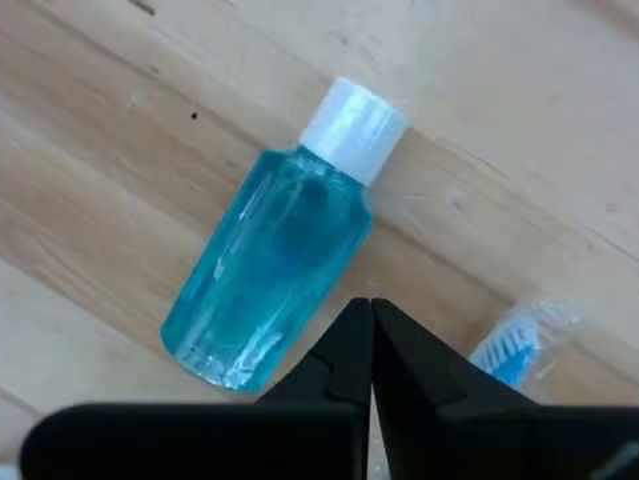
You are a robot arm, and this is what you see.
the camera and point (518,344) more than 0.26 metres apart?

No

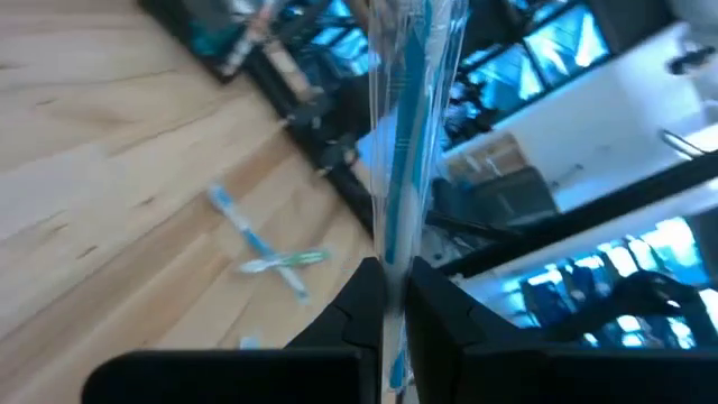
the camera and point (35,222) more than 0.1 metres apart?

Yes

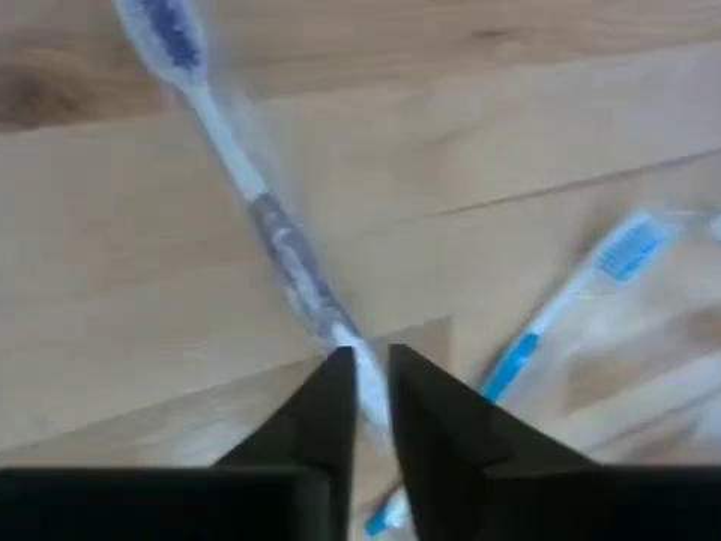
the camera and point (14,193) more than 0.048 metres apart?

Yes

